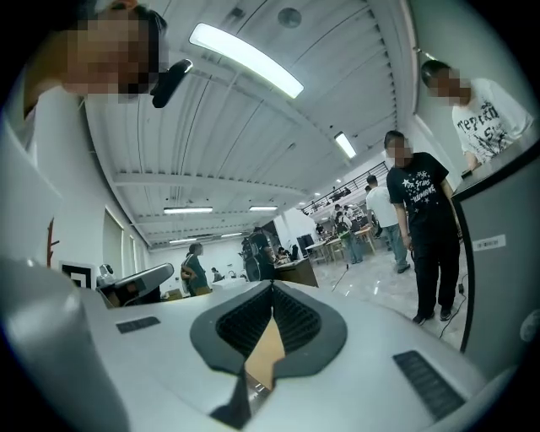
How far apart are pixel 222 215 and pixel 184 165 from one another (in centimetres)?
268.3

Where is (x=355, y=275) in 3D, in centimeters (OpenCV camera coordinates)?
(180.1, 123.5, 227.8)

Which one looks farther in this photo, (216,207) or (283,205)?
(283,205)

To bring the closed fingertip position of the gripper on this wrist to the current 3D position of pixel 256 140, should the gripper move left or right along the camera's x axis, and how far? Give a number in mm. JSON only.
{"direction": "left", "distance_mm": 231}

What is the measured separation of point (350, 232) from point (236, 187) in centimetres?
312.9

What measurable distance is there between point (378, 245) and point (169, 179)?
5679mm

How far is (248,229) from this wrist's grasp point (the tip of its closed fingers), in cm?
547.6

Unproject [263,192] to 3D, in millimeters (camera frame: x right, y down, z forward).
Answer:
(-223, -784, 4021)

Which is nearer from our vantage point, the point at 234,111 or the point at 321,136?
the point at 234,111

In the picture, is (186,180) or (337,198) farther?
(337,198)

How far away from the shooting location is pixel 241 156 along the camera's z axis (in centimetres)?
226.1

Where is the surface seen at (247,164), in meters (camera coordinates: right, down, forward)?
(-0.487, -1.109, 2.563)

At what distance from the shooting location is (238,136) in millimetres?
1797

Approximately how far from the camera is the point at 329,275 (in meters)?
2.968

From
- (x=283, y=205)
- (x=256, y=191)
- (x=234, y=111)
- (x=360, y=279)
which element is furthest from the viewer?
(x=283, y=205)

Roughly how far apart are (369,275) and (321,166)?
3102 mm

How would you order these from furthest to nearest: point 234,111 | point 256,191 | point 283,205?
point 283,205 → point 256,191 → point 234,111

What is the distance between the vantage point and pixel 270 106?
1.458 metres

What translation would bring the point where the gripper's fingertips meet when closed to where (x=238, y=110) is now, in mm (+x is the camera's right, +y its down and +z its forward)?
(-422, -1479, 1268)

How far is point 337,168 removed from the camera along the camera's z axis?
3.933 metres

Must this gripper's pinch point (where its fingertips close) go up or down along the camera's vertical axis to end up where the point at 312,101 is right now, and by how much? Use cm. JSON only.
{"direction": "up", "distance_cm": 181.8}

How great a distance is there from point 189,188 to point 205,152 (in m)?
1.109

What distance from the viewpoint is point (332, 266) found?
368.6cm

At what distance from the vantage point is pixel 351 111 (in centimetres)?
175.5

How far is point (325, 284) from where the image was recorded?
2.507 meters

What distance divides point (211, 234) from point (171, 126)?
4.478 meters

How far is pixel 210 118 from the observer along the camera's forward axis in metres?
1.346
